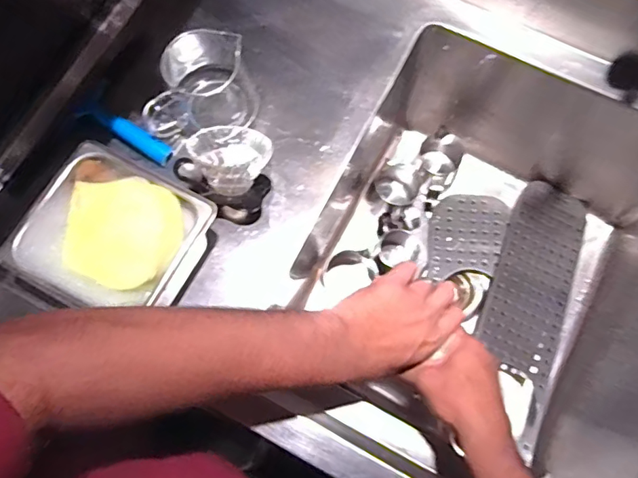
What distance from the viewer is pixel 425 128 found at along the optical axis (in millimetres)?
910

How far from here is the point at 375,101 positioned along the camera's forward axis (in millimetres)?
658

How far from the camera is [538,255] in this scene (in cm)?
85.2

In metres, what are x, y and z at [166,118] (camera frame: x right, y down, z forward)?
(-0.192, -0.152, 0.628)

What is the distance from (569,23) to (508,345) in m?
0.473

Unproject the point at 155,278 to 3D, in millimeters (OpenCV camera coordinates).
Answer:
(-164, 40, 502)

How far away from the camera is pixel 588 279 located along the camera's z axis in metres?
0.861

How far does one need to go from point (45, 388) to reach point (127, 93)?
0.500m

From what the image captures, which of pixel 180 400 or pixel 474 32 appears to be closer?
pixel 180 400

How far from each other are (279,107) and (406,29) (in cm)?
21.0

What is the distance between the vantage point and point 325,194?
0.628 metres

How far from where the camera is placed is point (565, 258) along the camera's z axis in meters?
0.860

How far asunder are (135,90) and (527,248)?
2.184ft

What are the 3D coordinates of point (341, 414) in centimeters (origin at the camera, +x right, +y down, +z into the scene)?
(2.5, 19.6, 55.6)

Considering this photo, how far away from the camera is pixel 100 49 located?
2.215 ft

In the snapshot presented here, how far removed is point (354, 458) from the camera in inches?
21.02

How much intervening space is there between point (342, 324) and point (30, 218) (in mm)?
354

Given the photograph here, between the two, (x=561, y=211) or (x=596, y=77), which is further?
(x=561, y=211)

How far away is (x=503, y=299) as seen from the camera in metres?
0.818

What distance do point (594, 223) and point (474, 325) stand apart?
30.3 centimetres

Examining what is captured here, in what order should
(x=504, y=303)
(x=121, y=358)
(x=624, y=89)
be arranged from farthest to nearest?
(x=504, y=303) > (x=624, y=89) > (x=121, y=358)

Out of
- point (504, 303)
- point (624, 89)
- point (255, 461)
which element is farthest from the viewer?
point (255, 461)
